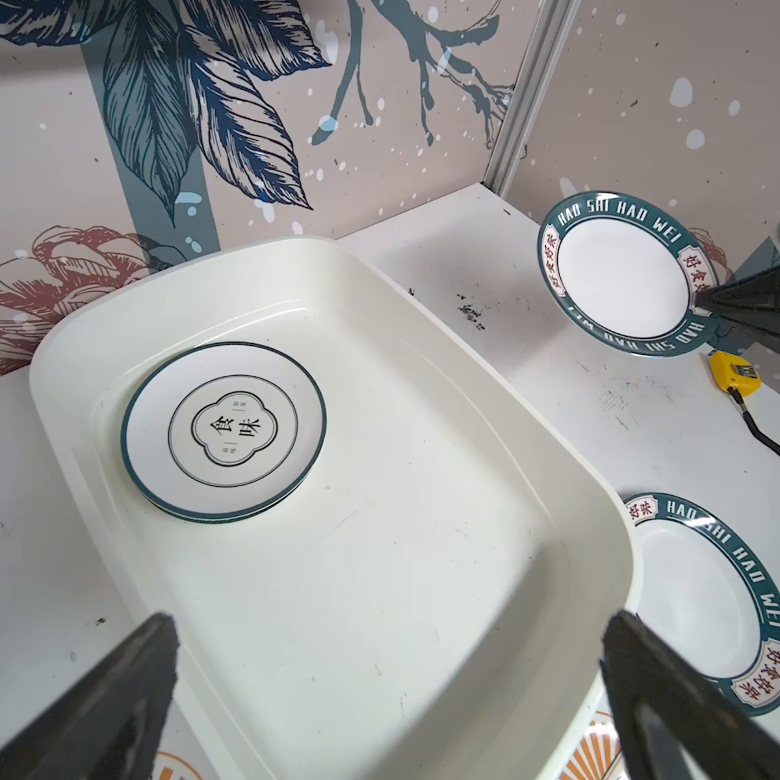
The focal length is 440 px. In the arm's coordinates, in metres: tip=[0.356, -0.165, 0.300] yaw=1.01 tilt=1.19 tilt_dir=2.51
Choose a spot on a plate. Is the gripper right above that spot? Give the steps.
Plate: at (623, 264)
Spot straight below the gripper: (322, 739)
Gap right in the image ≈ 0.259 m
Gap up in the image ≈ 0.347 m
Image right, in the arm's axes = (cos(yaw), sin(yaw)) = (cos(1.01), sin(1.01)) = (0.532, 0.847)
Image up, in the arm's axes = (-sin(yaw), cos(yaw)) = (-0.847, 0.532)
Move = gap right × image right + gap up × image up = 0.259 × (0.532, 0.847) + 0.347 × (-0.847, 0.532) = (-0.156, 0.404) m
Target = tip + move = (0.356, -0.165) + (-0.156, 0.404) = (0.200, 0.239) m
Length of the move = √((-0.156)² + 0.404²) = 0.433 m
Lined up (within 0.02 m)? 0.433 ≥ 0.02, so no
